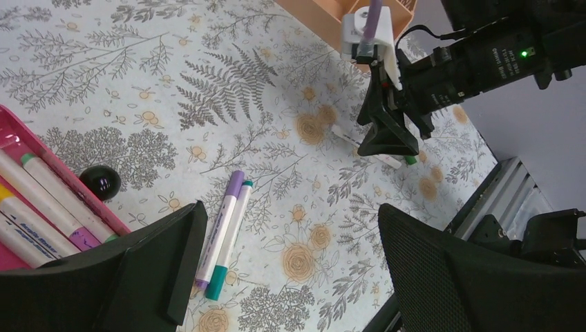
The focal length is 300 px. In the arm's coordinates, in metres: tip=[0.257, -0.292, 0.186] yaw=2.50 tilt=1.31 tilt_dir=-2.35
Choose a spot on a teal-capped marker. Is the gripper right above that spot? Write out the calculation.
Teal-capped marker: at (220, 270)
Going straight down, the gripper lands at: (212, 248)
Offset right in the image: about 0.009 m
Offset up in the image: about -0.019 m
Image right, in the arm's axes = (cos(yaw), sin(yaw)) = (cos(2.50), sin(2.50)) = (-0.801, 0.598)
Image up, in the arm's axes = (-sin(yaw), cos(yaw)) = (-0.598, -0.801)
Move = offset right * image right + offset up * image up = 0.009 * (-0.801, 0.598) + (-0.019) * (-0.598, -0.801) = (0.004, 0.021) m
Target = tip + move = (0.257, -0.292) + (0.004, 0.021) = (0.261, -0.271) m
Length of the move = sqrt(0.004^2 + 0.021^2) = 0.021 m
Lined up (within 0.02 m)? 0.021 >= 0.02, so no
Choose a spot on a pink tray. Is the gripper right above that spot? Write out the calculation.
Pink tray: at (19, 141)
Going straight down, the gripper lands at: (212, 248)
Offset right in the image: about -0.166 m
Offset up in the image: about 0.072 m
Image right, in the arm's axes = (cos(yaw), sin(yaw)) = (cos(2.50), sin(2.50)) = (-0.801, 0.598)
Image up, in the arm's axes = (-sin(yaw), cos(yaw)) = (-0.598, -0.801)
Move = offset right * image right + offset up * image up = -0.166 * (-0.801, 0.598) + 0.072 * (-0.598, -0.801) = (0.090, -0.157) m
Target = tip + move = (0.257, -0.292) + (0.090, -0.157) = (0.347, -0.449) m
Length of the move = sqrt(0.090^2 + (-0.157)^2) = 0.181 m
Lined up (within 0.02 m)? 0.181 >= 0.02, so no
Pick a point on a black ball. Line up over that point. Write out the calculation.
Black ball: at (100, 178)
Going straight down, the gripper lands at: (212, 248)
Offset right in the image: about -0.102 m
Offset up in the image: about 0.046 m
Image right, in the arm's axes = (cos(yaw), sin(yaw)) = (cos(2.50), sin(2.50)) = (-0.801, 0.598)
Image up, in the arm's axes = (-sin(yaw), cos(yaw)) = (-0.598, -0.801)
Move = offset right * image right + offset up * image up = -0.102 * (-0.801, 0.598) + 0.046 * (-0.598, -0.801) = (0.054, -0.098) m
Target = tip + move = (0.257, -0.292) + (0.054, -0.098) = (0.311, -0.390) m
Length of the move = sqrt(0.054^2 + (-0.098)^2) = 0.112 m
Lined up before moving (within 0.02 m)? 0.112 >= 0.02, so no
